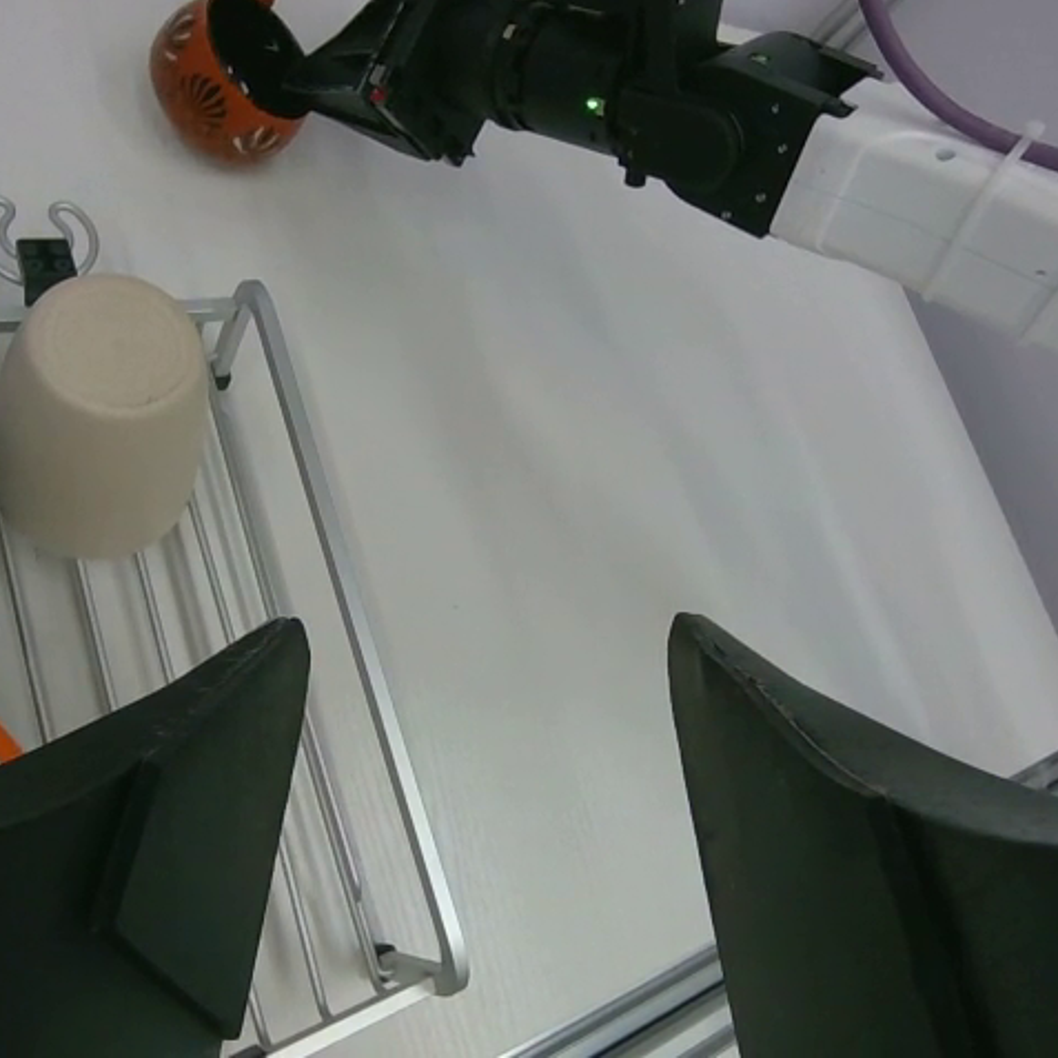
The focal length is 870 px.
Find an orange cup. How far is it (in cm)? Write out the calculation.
Position in the image: (225, 54)
Edge pixels: (166, 109), (297, 45)
Span in pixels = √((297 - 166)² + (109 - 45)²) = 146 px
Real span ≈ 8.1 cm
Depth = focal length × real span / span in pixels = 870 × 8.1 / 146 = 48.3 cm
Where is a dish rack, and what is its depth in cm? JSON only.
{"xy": [96, 635], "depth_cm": 37.8}
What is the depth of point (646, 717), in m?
0.502
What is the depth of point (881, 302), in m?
0.769
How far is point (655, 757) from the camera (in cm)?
49.5
